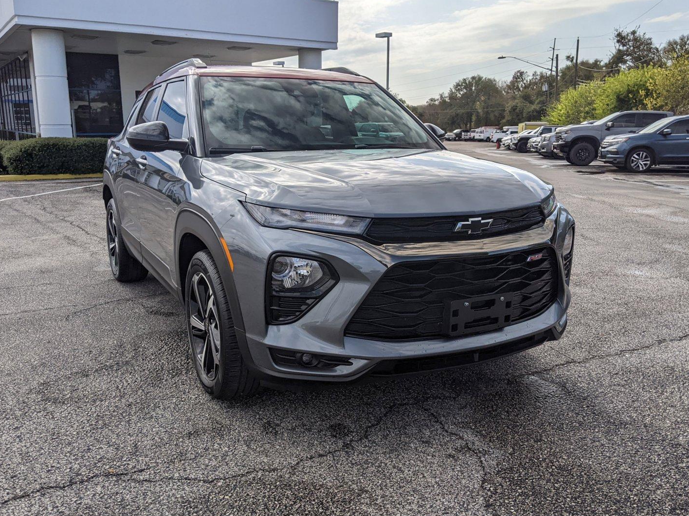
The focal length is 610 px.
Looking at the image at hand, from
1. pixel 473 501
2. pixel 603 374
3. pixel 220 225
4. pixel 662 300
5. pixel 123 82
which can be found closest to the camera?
pixel 473 501

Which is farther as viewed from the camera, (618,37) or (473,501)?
(618,37)

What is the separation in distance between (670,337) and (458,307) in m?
2.36

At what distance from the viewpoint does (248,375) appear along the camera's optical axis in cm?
297

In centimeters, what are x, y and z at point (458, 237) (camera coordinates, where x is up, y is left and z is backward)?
(9, -49, -264)

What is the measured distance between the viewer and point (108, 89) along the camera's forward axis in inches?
992

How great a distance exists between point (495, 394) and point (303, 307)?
131cm

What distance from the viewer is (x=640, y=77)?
110 feet

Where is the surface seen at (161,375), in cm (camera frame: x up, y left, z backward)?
(-69, 107, -361)

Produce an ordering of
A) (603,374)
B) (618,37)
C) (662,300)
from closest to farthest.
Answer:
(603,374) < (662,300) < (618,37)

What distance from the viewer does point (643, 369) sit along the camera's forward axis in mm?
3645

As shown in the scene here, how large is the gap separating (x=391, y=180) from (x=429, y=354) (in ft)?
2.72

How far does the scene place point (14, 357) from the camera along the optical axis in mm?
3894

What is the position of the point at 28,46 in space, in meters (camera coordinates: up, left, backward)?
(7.57, 11.31, -22.13)

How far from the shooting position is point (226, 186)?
295cm

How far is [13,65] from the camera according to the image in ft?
88.2

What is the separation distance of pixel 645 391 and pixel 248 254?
2.29 metres

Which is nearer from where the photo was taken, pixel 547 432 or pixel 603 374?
pixel 547 432

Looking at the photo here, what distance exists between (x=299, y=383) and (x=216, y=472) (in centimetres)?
51

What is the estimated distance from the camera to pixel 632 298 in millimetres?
5125

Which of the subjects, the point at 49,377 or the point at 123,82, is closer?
the point at 49,377

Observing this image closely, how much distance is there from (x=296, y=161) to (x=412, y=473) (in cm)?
169

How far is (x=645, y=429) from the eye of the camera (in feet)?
9.58
